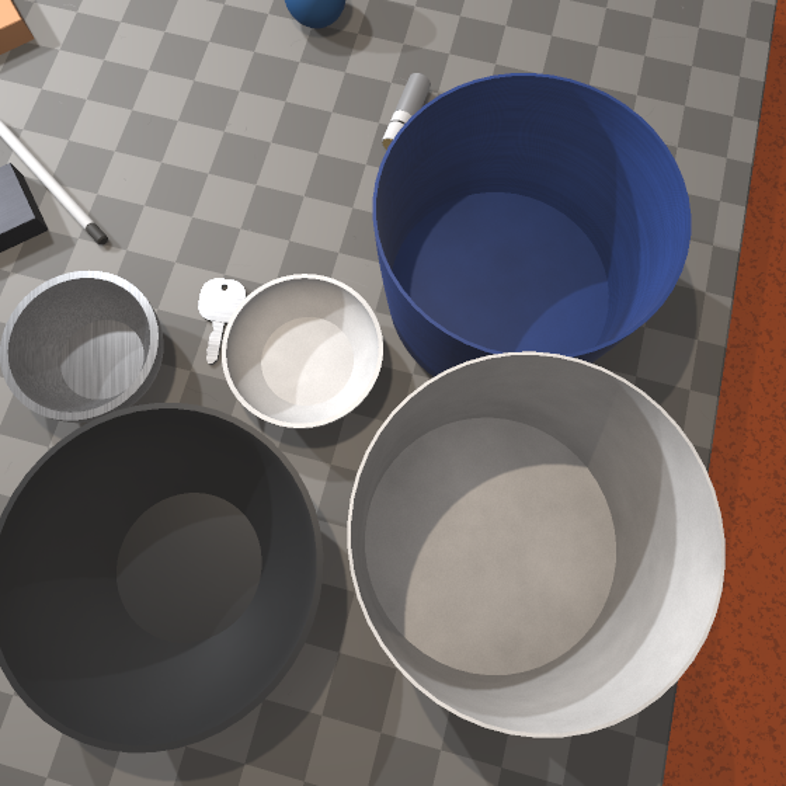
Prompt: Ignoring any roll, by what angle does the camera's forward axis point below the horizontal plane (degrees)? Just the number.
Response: 76

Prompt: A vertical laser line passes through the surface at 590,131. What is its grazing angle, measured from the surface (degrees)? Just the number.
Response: 3

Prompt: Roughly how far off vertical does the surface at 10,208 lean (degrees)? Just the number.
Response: 90

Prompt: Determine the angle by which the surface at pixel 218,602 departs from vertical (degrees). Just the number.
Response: 90

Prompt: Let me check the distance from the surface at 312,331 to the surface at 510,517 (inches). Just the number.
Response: 5.9

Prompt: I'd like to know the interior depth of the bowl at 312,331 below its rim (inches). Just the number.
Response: 0.8

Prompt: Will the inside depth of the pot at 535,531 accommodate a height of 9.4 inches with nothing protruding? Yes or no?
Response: no

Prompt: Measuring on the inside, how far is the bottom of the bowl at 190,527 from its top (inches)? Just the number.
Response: 2.0

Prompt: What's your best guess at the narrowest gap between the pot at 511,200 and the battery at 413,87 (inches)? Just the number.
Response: 1.6

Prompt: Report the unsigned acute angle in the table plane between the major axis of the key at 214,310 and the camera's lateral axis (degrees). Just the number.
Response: 83

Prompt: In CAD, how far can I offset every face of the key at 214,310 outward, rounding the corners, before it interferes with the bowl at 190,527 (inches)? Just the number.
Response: 2.1

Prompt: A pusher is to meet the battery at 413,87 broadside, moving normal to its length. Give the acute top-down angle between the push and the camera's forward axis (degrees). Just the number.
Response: 69

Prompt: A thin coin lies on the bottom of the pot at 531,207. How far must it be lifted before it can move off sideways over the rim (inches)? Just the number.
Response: 3.6

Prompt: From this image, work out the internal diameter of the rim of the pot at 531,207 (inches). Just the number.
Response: 5.5

